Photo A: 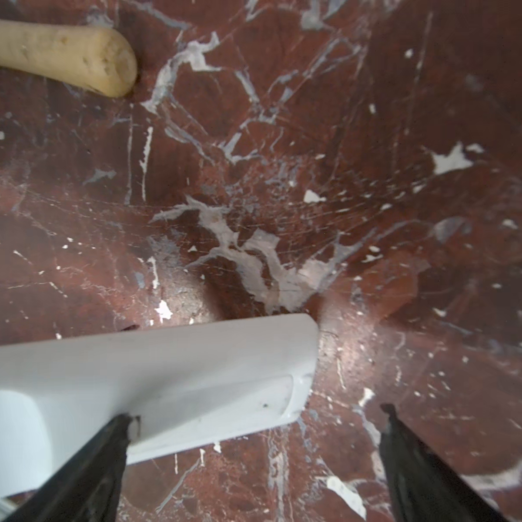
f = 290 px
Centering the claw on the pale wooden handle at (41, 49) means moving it 81 millimetres left and 106 millimetres up.
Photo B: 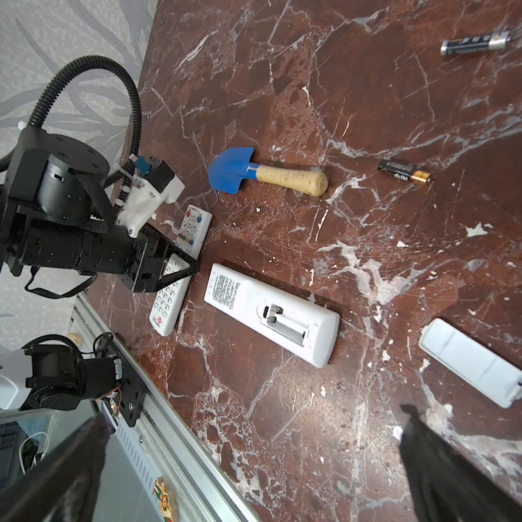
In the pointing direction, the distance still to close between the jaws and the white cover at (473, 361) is 89 millimetres.
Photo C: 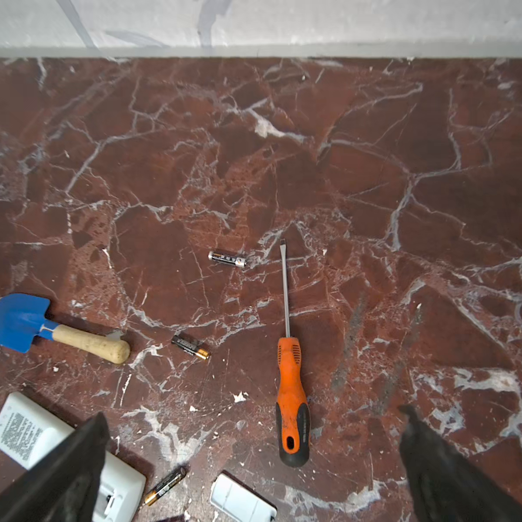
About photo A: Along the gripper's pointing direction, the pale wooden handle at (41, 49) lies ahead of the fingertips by 80 millimetres.
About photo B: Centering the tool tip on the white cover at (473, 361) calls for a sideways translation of 156 millimetres right.
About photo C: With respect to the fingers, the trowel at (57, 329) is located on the left.
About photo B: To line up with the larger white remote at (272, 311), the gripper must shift right.
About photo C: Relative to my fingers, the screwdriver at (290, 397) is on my right.
